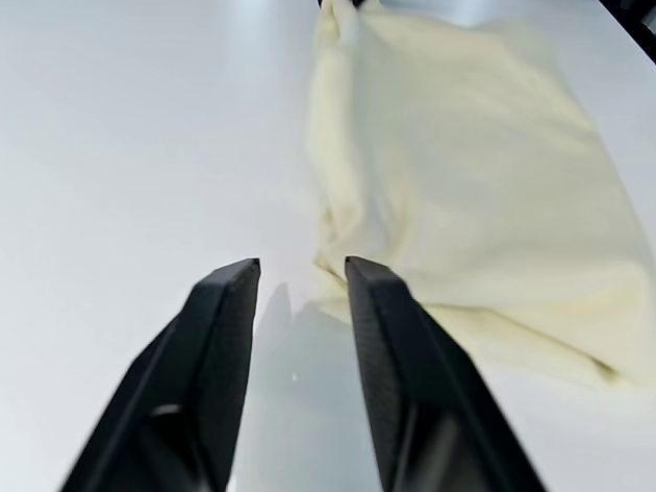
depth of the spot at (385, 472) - 6.3 centimetres
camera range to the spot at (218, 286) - 7.3 centimetres
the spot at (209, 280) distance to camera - 7.5 centimetres
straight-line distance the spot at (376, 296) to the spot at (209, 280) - 4.0 centimetres
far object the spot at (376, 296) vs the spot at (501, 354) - the spot at (501, 354)
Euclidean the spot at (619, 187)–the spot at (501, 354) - 15.3 centimetres
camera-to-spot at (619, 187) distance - 19.3 centimetres
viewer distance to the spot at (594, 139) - 21.9 centimetres
